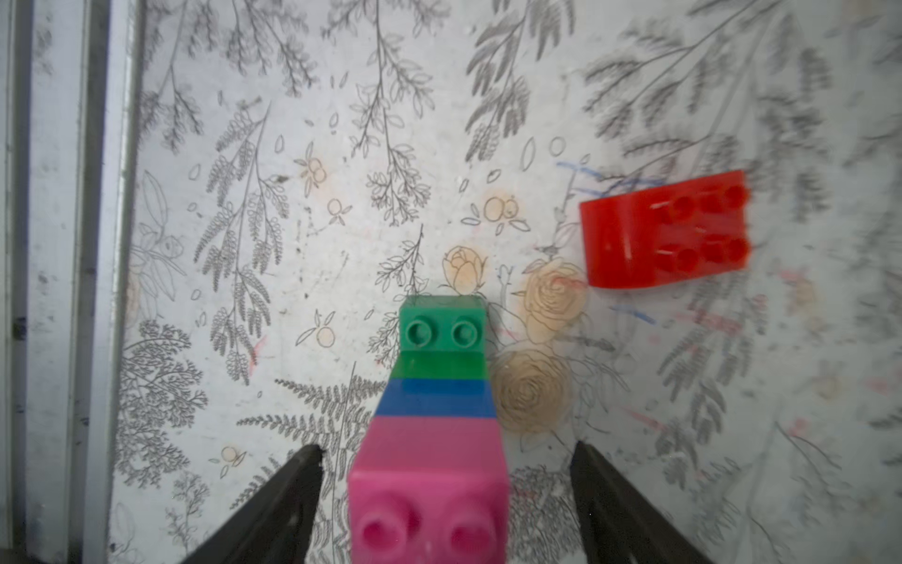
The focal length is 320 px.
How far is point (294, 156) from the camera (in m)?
0.126
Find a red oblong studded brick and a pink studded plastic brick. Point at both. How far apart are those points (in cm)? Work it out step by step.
Red oblong studded brick: pixel (665, 231), depth ~ 10.7 cm
Pink studded plastic brick: pixel (428, 464), depth ~ 6.3 cm
Offset across the image ~ 9.2 cm
Depth offset = 10.7 - 6.3 = 4.4 cm
Total distance = sqrt(offset across the image**2 + depth offset**2) = sqrt(9.2**2 + 4.4**2) = 10.2 cm
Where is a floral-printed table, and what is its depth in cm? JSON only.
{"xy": [292, 196], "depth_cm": 12.8}
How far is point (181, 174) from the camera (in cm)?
12.8
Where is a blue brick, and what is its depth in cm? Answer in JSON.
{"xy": [440, 398], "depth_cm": 8.6}
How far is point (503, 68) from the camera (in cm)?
11.8
